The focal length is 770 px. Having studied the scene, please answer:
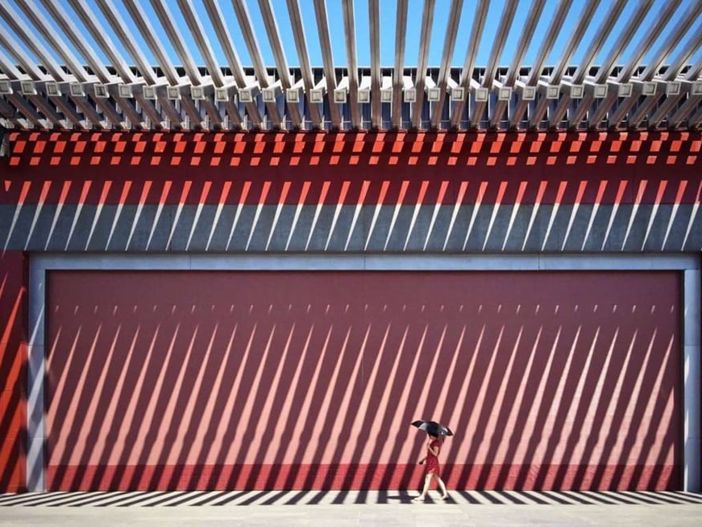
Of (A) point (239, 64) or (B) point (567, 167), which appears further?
(B) point (567, 167)

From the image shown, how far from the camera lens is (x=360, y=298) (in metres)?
11.7

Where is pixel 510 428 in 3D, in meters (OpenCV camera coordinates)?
(2.42, 2.50, 11.55)

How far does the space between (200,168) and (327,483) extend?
5.16 metres

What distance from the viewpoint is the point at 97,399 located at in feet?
38.5

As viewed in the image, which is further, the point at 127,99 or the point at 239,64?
the point at 127,99

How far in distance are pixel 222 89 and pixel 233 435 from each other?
5109mm

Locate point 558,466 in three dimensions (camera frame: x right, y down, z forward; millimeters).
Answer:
(3138, 3065, 11497)

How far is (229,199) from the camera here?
11746 millimetres

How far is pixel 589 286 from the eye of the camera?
11697mm

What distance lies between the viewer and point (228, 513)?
9817mm

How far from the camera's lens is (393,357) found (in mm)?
11645

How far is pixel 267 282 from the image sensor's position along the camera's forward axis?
11780mm

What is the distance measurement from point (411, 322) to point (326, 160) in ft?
9.20

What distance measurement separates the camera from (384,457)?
11531 mm

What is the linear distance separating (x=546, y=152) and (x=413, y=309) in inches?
124

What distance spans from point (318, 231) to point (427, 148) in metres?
2.10

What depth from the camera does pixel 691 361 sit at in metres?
11.5

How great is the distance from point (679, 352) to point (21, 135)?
417 inches

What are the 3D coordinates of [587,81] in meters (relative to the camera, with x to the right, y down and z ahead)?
(3.00, -2.30, 9.66)
